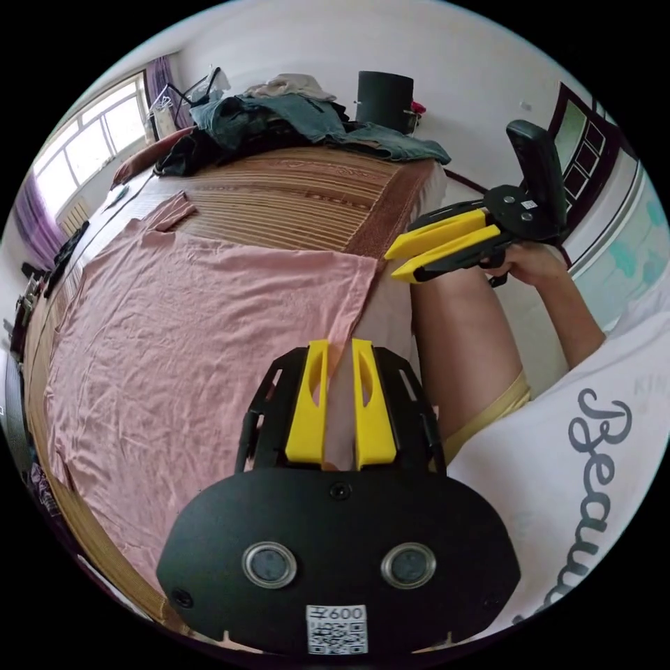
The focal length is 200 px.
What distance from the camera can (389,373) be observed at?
9.7 cm

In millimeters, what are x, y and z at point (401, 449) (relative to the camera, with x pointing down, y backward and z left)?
(39, -63, -23)

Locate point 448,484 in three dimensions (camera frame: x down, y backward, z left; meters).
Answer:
(0.044, -0.046, -0.034)

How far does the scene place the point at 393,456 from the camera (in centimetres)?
6.2

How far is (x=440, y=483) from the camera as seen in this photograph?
1.82 inches

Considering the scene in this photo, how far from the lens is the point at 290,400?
0.269 feet

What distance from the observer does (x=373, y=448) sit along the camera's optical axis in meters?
0.065

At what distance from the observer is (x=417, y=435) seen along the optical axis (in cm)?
6.8

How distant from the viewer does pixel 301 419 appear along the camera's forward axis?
7.4 cm

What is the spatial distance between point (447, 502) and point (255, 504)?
56 millimetres

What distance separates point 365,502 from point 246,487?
0.113ft

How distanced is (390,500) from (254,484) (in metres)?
0.040

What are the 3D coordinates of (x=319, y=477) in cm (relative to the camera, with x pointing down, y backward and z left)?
(4.0, -5.0, 0.6)

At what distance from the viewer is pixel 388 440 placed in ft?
0.221

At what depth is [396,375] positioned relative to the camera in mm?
96
